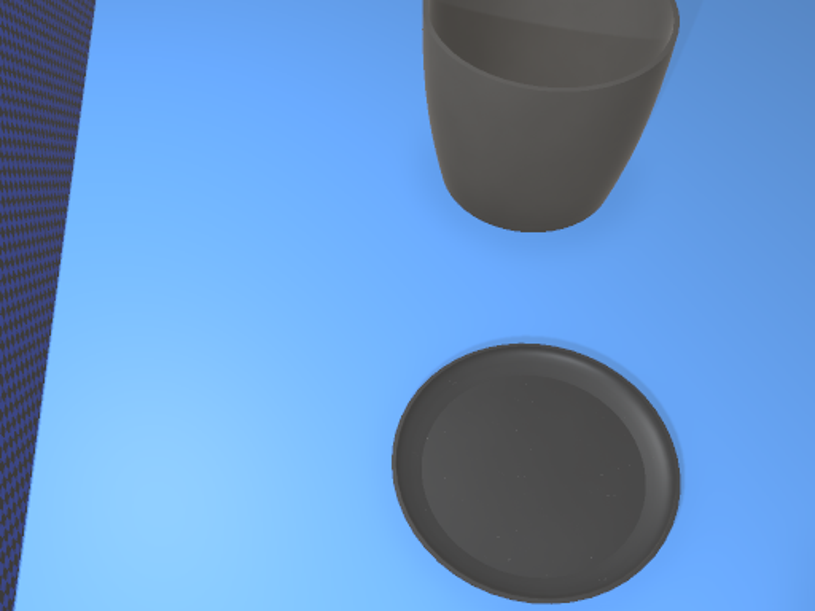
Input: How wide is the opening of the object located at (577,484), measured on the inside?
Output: 0.204 meters
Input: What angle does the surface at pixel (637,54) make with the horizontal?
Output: 85 deg
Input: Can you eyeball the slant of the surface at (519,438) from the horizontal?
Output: 0 deg
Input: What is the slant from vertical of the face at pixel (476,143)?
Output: 5 deg
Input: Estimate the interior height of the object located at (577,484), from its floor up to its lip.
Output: 0.013 meters
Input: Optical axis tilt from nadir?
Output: 37 deg
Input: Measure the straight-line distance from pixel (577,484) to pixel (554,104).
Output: 0.281 meters
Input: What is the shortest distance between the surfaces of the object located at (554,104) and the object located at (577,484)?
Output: 0.125 meters
